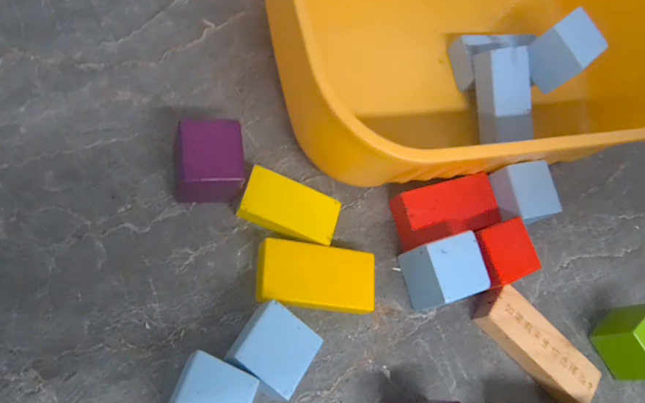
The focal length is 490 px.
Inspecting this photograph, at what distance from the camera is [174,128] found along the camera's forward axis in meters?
0.252

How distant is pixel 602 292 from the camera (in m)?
0.327

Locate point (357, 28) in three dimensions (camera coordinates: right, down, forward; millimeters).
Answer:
(20, -98, 311)

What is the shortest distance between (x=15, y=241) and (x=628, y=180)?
0.385 meters

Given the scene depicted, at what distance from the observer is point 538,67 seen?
0.324 meters

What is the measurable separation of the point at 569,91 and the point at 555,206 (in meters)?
0.111

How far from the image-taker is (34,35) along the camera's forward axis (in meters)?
0.238

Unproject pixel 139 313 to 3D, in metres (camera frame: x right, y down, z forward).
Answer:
(-0.086, 0.049, 0.218)

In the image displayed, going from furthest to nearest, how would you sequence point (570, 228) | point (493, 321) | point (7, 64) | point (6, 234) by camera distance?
point (570, 228) → point (493, 321) → point (7, 64) → point (6, 234)

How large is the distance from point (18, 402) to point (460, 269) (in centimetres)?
21.1

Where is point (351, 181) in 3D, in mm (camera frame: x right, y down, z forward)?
(14, -9, 265)

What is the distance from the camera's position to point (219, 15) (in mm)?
281

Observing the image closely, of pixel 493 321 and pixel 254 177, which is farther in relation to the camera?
pixel 493 321

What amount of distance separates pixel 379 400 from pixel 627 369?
6.17 inches

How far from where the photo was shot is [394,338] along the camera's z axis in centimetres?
26.4

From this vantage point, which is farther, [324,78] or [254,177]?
[254,177]

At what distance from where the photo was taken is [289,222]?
247 millimetres

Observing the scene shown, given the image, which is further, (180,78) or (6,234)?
(180,78)

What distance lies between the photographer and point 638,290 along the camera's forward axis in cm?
34.0

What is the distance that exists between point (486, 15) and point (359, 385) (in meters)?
0.250

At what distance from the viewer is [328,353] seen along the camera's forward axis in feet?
0.812

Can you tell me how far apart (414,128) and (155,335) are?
18.6 cm

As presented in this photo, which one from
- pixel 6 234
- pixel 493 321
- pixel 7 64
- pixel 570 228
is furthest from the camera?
pixel 570 228
